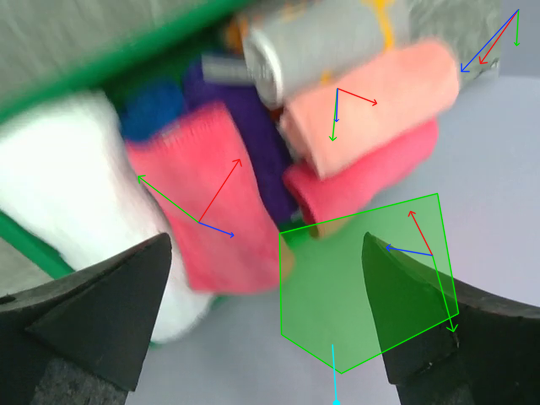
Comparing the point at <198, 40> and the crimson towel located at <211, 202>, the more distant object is the point at <198, 40>.
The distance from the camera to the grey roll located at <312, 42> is 24 centimetres.
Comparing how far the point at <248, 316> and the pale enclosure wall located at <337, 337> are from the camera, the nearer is the pale enclosure wall located at <337, 337>.
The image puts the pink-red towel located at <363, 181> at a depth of 29 centimetres.
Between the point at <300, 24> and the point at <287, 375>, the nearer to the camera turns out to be the point at <300, 24>.
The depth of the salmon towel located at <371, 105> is 25 centimetres.
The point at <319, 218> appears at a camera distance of 28 centimetres.
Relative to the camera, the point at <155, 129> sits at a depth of 25 centimetres.
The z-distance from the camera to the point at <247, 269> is 26 centimetres.
